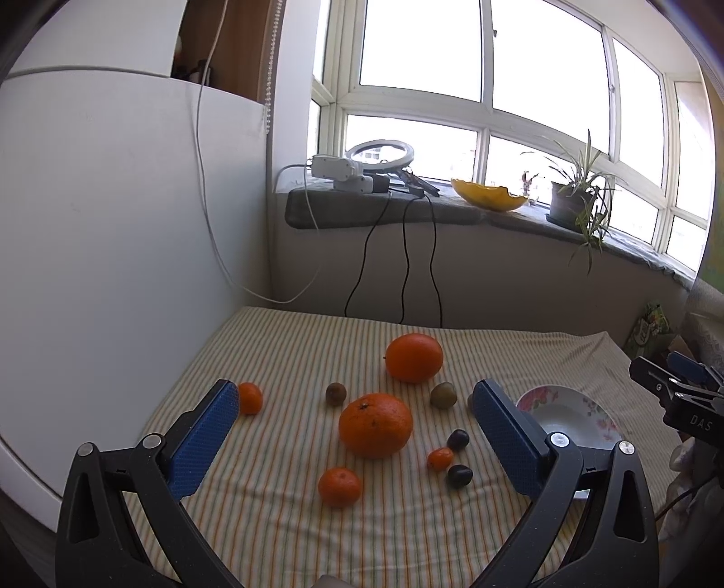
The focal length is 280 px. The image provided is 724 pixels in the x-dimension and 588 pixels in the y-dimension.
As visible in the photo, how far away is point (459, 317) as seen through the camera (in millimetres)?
636

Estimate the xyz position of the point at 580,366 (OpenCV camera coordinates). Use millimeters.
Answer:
(407, 120, 373)

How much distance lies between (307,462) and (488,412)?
0.712 feet

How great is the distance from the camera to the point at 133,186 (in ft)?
0.658

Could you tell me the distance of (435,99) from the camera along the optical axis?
0.990 m

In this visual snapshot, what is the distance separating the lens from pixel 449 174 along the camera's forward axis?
1.198 meters

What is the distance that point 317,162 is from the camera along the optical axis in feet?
1.858

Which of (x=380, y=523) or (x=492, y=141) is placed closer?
(x=380, y=523)

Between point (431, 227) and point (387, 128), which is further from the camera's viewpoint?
point (387, 128)

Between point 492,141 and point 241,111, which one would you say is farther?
point 492,141

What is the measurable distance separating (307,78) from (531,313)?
905 mm

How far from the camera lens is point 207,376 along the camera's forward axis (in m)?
0.325

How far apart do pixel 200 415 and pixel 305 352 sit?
322mm

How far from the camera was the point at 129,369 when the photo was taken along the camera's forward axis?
222 millimetres

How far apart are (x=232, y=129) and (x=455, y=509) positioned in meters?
0.590

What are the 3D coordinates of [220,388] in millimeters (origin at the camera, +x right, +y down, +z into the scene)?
(-50, 33, 91)

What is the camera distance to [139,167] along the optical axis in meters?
0.200
